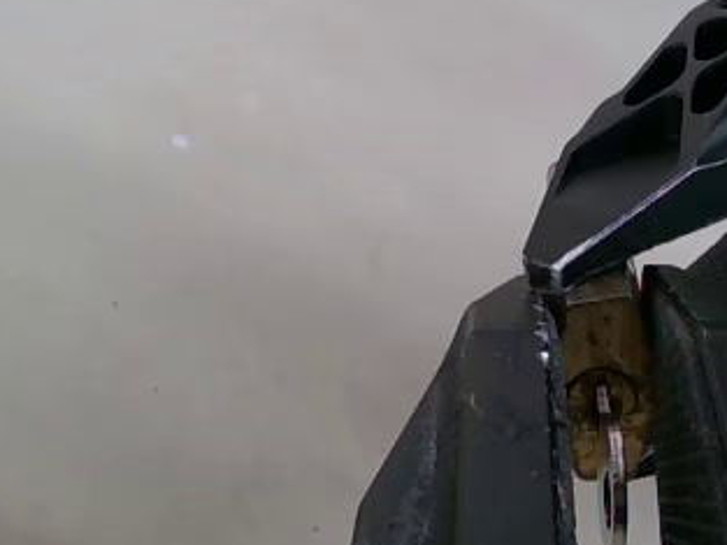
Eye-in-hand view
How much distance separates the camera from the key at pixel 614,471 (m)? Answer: 0.093 meters.
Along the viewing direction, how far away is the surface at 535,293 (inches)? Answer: 3.5 inches.
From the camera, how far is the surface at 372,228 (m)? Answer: 0.252 meters.
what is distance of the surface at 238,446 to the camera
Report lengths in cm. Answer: 19.0 centimeters.
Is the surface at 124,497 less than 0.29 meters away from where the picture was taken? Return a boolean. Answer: True
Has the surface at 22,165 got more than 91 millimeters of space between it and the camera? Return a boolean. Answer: True
